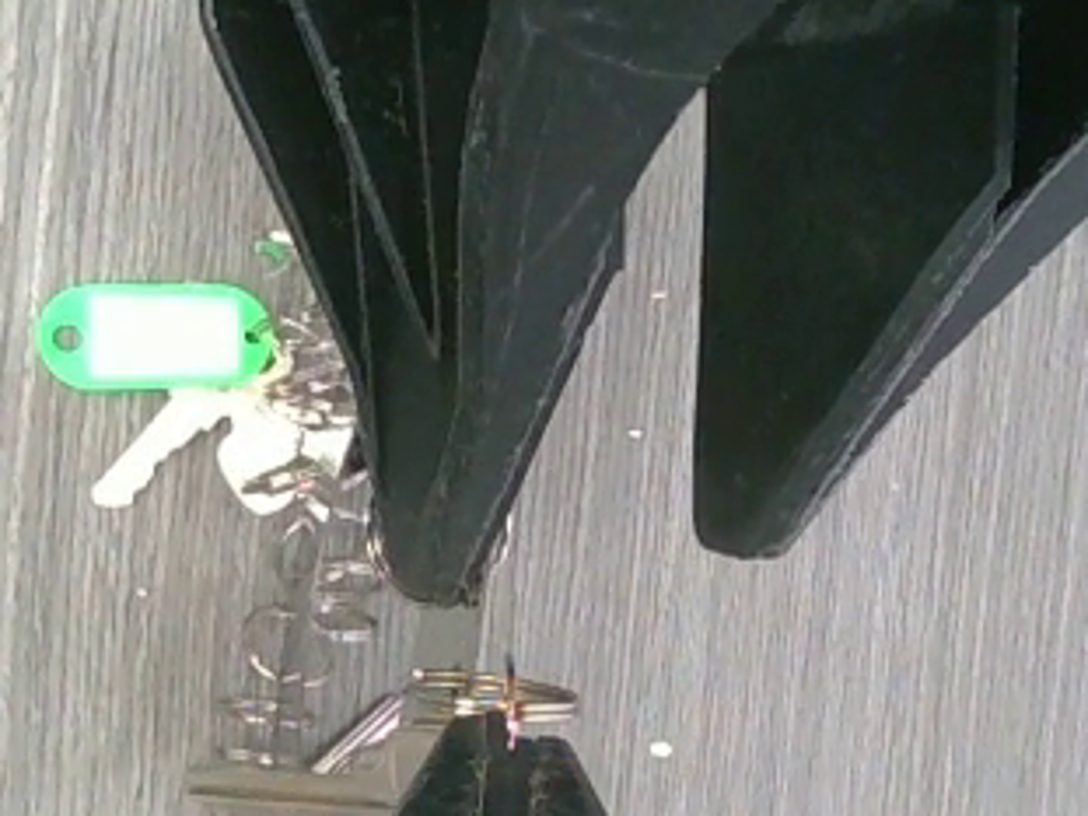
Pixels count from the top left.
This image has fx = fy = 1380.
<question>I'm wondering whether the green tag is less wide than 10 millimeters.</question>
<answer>Nope</answer>
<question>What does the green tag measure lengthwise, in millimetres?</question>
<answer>49 millimeters</answer>
